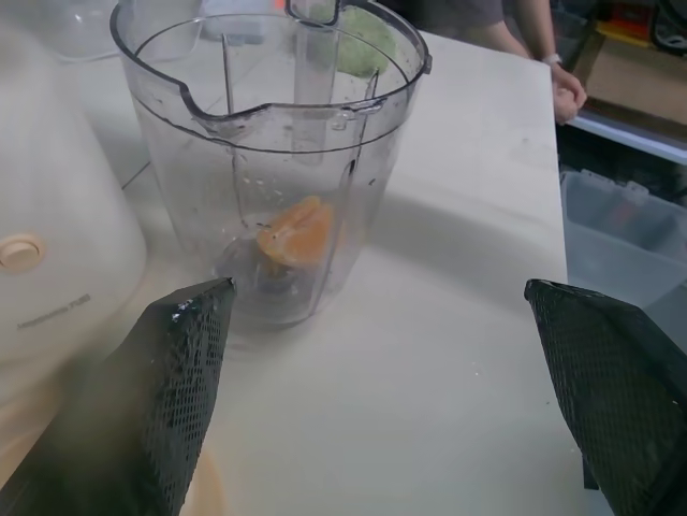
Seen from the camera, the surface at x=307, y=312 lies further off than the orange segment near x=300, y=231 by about 0.083 m.
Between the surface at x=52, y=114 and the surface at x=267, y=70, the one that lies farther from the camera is the surface at x=267, y=70.
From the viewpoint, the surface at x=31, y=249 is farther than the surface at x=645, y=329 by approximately 0.135 m.
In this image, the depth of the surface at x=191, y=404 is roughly 0.071 m.
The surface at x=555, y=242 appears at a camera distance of 0.379 m.
